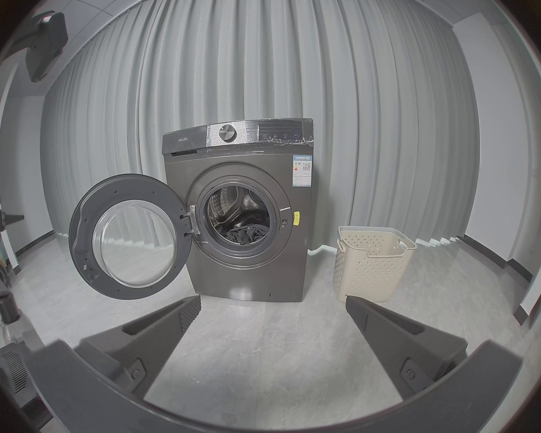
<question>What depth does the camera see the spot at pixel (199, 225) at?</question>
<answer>0.632 m</answer>
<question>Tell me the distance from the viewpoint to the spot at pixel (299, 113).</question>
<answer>0.924 m</answer>
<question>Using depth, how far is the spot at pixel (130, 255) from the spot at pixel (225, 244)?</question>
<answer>1.210 m</answer>
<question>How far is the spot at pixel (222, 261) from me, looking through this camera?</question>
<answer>0.684 m</answer>
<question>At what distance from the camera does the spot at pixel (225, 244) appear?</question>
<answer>0.692 m</answer>
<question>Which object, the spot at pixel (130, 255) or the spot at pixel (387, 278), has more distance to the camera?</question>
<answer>The spot at pixel (130, 255)</answer>
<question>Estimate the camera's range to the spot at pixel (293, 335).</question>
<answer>0.568 m</answer>
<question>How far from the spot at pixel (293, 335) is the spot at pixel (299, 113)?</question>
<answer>1.263 m</answer>
